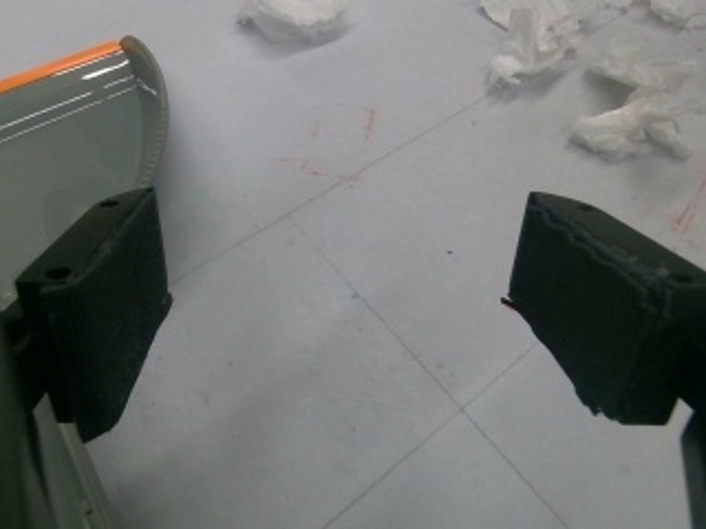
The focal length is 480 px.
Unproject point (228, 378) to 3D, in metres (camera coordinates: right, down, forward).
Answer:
(-0.040, 0.037, 0.151)

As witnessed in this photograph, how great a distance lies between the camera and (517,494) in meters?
0.140

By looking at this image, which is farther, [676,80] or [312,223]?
[676,80]

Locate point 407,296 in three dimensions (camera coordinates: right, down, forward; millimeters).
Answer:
(19, 11, 171)

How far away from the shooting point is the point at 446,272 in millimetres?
176

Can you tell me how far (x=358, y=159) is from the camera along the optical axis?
0.661 ft

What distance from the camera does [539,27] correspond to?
0.241 metres

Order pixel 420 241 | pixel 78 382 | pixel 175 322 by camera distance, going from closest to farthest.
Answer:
pixel 78 382 < pixel 175 322 < pixel 420 241

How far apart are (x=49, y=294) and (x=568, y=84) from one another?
23.7 cm

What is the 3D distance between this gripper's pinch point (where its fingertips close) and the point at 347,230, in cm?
7.6

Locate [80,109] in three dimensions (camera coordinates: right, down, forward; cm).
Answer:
(-12.3, -7.1, 20.6)

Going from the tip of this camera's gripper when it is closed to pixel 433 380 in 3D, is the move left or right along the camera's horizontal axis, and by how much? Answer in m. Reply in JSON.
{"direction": "right", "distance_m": 0.030}

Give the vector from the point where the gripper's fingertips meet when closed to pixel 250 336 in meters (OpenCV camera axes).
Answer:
(-0.030, 0.029, 0.051)

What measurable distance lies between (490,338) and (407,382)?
0.033 meters

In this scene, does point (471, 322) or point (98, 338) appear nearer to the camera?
point (98, 338)

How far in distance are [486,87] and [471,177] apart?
57 millimetres

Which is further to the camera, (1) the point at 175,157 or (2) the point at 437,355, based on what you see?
(1) the point at 175,157

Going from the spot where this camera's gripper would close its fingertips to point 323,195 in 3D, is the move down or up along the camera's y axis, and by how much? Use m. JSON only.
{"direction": "up", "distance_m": 0.023}

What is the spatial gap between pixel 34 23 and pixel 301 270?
0.681ft

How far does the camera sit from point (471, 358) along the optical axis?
16.0 cm

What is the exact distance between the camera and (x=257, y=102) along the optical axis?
216 mm

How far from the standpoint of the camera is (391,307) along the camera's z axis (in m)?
0.168

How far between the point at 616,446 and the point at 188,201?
0.168 metres

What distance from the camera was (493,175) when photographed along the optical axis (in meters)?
0.201

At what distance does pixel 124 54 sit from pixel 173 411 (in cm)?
17.1

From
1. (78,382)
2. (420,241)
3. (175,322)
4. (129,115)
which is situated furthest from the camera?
(129,115)

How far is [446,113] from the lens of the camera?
219mm
